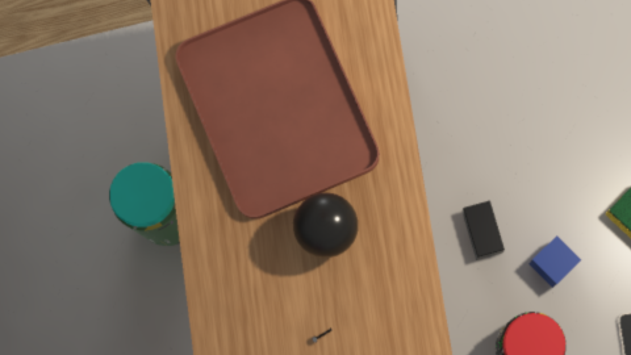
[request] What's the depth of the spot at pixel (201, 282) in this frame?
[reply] 1109 mm
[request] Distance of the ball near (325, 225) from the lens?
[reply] 1041 mm
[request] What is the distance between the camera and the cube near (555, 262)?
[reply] 1325 mm
